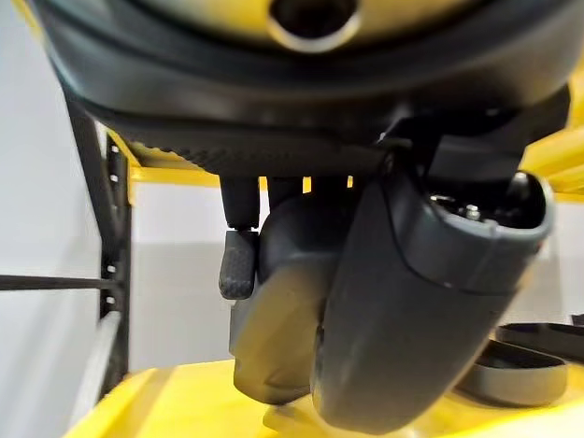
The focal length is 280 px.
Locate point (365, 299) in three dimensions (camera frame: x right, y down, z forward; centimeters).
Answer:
(2.0, 2.1, 7.3)

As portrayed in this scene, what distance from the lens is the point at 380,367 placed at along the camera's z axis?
76 millimetres

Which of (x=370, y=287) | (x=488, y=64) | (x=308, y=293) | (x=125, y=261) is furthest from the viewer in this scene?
(x=125, y=261)

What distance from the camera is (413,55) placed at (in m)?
0.05

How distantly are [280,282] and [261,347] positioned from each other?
2.10 inches

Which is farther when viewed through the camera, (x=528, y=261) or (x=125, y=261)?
(x=125, y=261)

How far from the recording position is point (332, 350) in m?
0.09

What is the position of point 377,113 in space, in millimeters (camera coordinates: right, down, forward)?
(17, -22, 58)

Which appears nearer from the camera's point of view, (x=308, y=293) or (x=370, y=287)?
(x=370, y=287)

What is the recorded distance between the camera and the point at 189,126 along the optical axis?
0.06 meters

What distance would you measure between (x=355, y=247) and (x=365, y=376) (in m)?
0.04

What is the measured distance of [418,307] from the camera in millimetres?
64

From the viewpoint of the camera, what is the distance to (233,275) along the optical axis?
0.11 meters

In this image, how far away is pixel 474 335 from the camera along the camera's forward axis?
0.06 metres

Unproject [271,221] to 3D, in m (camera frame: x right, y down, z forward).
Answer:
(-0.008, 0.001, 0.110)

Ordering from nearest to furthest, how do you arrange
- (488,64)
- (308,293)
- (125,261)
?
(488,64) → (308,293) → (125,261)

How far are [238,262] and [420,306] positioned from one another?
73mm

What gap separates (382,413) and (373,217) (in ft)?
0.21

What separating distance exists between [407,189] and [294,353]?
103 millimetres

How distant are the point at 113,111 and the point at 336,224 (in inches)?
2.57

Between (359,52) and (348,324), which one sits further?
(348,324)

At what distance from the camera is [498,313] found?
0.06 metres

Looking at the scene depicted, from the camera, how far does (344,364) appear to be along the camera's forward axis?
0.271 ft
